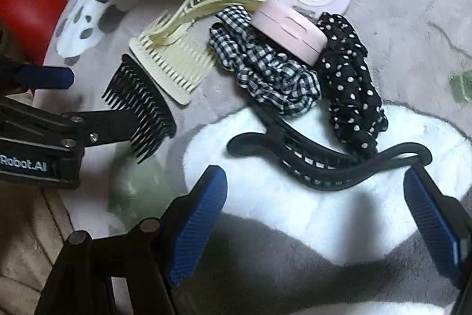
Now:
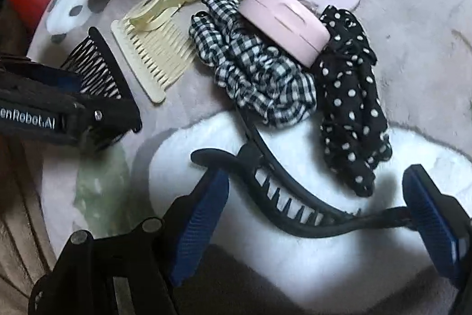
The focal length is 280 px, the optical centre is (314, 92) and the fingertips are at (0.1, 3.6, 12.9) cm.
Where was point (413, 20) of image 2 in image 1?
[395, 16]
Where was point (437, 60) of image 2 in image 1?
[417, 47]
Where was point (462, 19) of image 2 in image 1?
[437, 11]
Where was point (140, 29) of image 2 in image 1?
[158, 43]
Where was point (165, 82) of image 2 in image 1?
[189, 87]
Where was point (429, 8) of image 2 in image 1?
[408, 5]
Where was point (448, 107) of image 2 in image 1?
[430, 85]
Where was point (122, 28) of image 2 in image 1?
[139, 45]
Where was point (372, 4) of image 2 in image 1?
[359, 7]
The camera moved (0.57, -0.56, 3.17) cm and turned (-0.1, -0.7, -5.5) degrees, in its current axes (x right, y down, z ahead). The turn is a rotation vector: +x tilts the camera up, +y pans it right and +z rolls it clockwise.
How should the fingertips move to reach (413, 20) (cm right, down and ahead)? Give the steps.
In image 1: (395, 16)
Lens distortion: small
Corrected for the turn = (395, 16) rotated by (0.1, 0.7, 5.5) degrees = (406, 24)
Disparity in x = 406 - 413 = -7 px, too small to triangulate
Estimated depth: about 15.3 cm
Right of the camera: about 5.8 cm
Down from the camera: about -4.3 cm
From the fingertips = (right, down, depth) - fingertips = (5.8, -4.3, 15.3) - (0.1, 3.6, 12.9) = (5.7, -7.9, 2.4) cm
Between the fingers? no
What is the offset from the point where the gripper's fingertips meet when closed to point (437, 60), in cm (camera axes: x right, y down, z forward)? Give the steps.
In image 1: (417, 47)
Lens distortion: too large to triangulate
Estimated depth: about 14.7 cm
Right of the camera: about 7.0 cm
Down from the camera: about -1.9 cm
From the fingertips = (right, down, depth) - fingertips = (7.0, -1.9, 14.7) - (0.1, 3.6, 12.9) = (6.9, -5.5, 1.8) cm
Between the fingers? no
